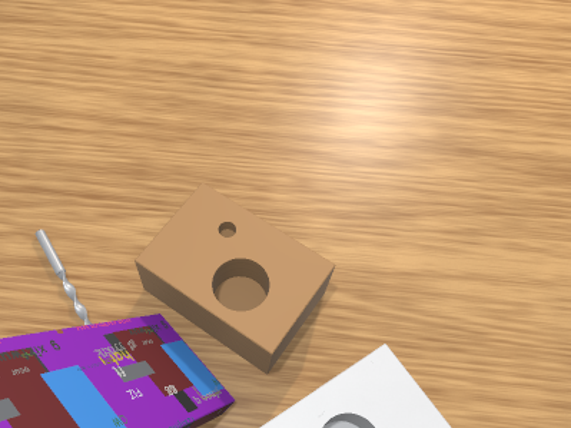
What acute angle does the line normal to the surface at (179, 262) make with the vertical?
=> 0°
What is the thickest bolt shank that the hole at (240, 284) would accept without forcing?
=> 3 cm
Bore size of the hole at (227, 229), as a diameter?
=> 1 cm
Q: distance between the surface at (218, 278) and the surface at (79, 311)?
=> 8 cm
